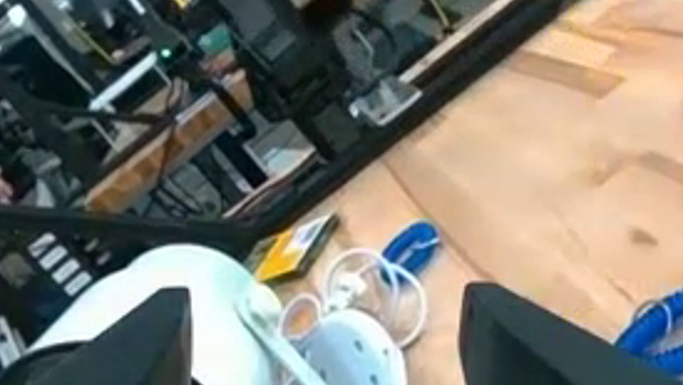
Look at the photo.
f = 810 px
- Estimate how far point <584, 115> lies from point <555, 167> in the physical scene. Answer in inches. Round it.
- Close to 2in.
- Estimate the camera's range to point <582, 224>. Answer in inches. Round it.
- Roughly 18in.
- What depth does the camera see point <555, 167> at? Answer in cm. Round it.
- Depth: 54cm.
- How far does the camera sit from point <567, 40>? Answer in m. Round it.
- I'd estimate 0.71m.
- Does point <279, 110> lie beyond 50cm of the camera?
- Yes
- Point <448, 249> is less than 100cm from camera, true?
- Yes
